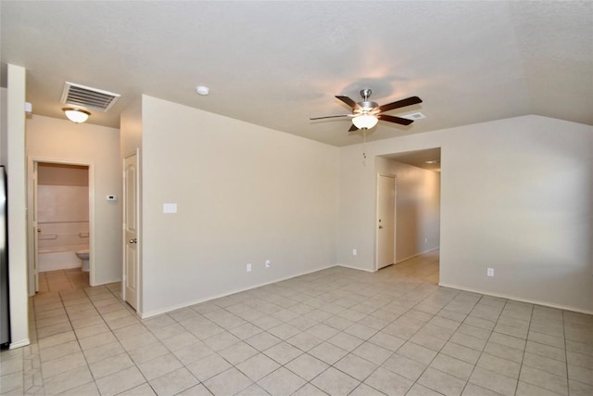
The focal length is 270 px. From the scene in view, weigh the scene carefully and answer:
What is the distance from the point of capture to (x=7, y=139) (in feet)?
8.82

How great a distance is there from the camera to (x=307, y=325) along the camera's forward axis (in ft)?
10.6

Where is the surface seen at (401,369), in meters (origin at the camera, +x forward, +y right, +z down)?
(2.39, 0.92, 1.50)

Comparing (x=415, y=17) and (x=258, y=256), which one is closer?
(x=415, y=17)

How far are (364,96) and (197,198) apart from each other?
2590mm

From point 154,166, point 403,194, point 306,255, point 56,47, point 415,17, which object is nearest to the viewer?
point 415,17

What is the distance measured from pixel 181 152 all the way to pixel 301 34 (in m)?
2.39

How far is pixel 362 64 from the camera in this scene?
2.50 m

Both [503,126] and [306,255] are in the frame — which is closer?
[503,126]

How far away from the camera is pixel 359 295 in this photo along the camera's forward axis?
168 inches

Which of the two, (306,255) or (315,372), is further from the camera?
(306,255)

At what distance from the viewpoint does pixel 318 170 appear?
5.84 meters

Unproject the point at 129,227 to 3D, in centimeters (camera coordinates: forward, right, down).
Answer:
(391, -239, 42)

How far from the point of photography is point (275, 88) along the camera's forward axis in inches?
122

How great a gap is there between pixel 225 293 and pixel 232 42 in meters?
3.44

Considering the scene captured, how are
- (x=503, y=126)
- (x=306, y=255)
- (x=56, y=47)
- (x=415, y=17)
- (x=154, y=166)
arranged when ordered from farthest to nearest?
(x=306, y=255) → (x=503, y=126) → (x=154, y=166) → (x=56, y=47) → (x=415, y=17)

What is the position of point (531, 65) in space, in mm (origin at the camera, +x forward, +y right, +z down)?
(2406, 2067, -1166)

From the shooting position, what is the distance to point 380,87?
118 inches

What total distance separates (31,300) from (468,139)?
23.5ft

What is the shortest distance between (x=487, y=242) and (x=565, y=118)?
6.49 ft

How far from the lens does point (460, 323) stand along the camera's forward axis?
331 centimetres

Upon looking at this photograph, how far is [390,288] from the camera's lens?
4598 mm

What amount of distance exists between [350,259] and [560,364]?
149 inches
